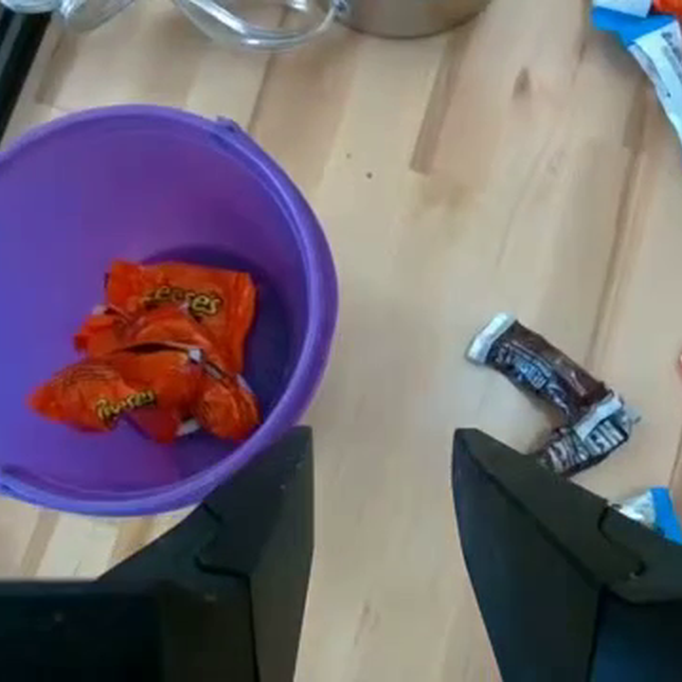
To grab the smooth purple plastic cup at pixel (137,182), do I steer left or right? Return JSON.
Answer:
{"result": "left"}
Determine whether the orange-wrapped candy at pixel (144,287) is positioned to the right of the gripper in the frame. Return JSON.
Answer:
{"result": false}
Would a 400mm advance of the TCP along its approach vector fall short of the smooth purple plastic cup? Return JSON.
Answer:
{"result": false}
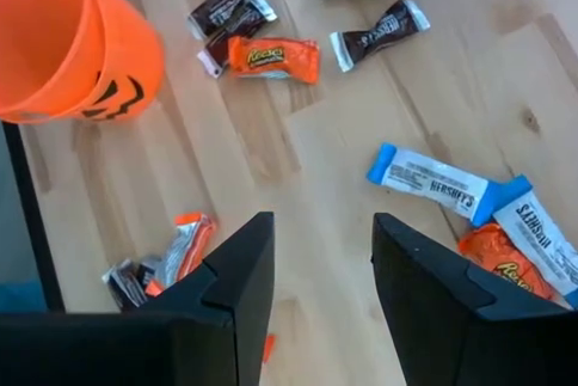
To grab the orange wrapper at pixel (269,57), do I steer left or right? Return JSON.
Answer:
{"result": "left"}
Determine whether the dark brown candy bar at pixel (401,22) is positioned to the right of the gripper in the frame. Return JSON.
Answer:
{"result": true}
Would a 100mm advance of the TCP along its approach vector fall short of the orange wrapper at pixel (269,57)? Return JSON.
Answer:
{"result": true}
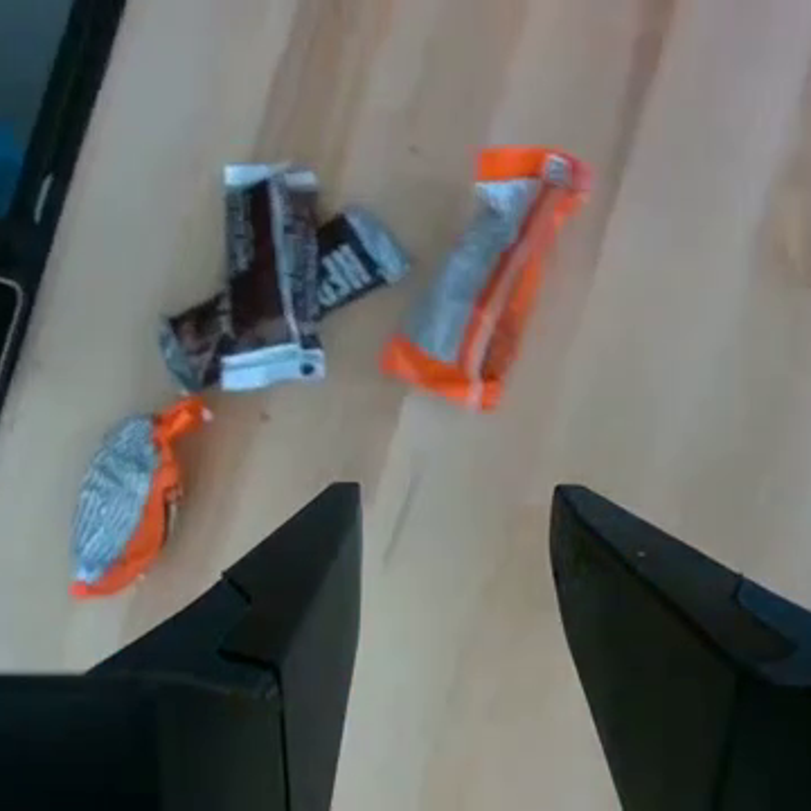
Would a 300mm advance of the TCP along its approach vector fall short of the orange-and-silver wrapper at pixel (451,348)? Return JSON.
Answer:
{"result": false}
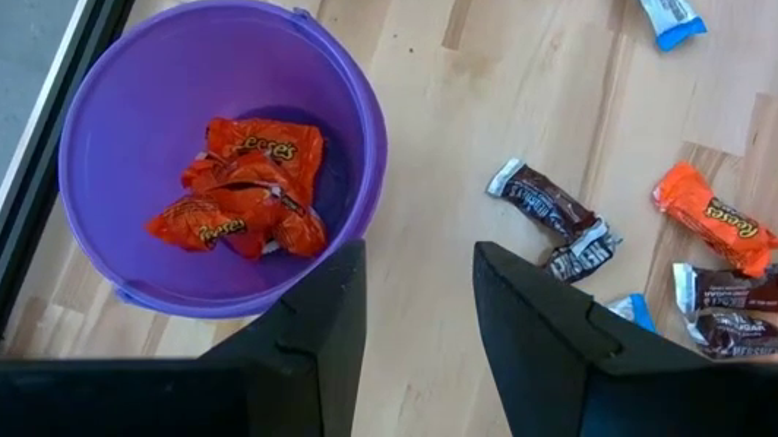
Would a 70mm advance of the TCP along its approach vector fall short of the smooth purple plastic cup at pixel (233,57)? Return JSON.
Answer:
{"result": true}
